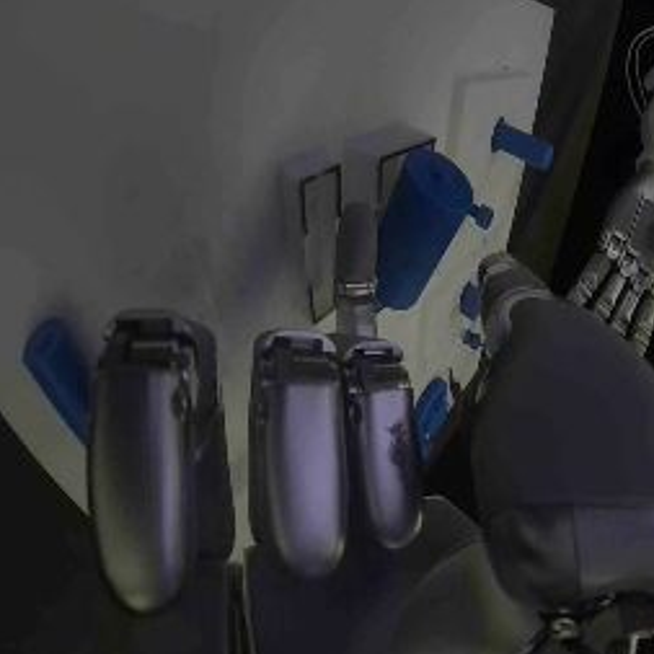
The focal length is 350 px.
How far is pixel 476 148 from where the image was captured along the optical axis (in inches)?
8.05

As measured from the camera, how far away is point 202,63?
84 mm

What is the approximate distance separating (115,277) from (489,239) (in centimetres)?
29.7

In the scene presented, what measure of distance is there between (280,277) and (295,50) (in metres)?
0.066

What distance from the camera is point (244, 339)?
0.448ft

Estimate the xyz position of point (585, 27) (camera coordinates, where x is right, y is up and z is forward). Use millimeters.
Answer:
(287, 290, 268)

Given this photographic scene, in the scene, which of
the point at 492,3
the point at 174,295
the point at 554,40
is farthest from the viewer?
the point at 554,40

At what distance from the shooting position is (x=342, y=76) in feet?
0.375

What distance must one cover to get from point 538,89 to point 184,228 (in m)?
0.305

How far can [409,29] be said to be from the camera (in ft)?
0.405

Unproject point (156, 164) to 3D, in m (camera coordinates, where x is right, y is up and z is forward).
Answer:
(-0.048, 0.034, 0.088)

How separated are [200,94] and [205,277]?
1.81 inches

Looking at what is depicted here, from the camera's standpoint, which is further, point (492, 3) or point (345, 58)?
point (492, 3)

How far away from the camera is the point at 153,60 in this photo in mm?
75

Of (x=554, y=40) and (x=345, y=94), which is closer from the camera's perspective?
(x=345, y=94)

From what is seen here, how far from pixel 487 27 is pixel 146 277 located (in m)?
0.202

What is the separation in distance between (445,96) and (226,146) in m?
0.121

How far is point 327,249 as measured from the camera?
0.140 metres

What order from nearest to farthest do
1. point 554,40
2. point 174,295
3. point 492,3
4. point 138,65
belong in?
point 138,65
point 174,295
point 492,3
point 554,40

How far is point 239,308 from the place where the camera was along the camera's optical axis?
128 millimetres

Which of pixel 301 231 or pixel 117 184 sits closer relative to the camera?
pixel 117 184

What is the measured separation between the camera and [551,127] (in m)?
0.310

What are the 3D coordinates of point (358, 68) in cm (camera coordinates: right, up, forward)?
(0.8, 7.8, 11.7)
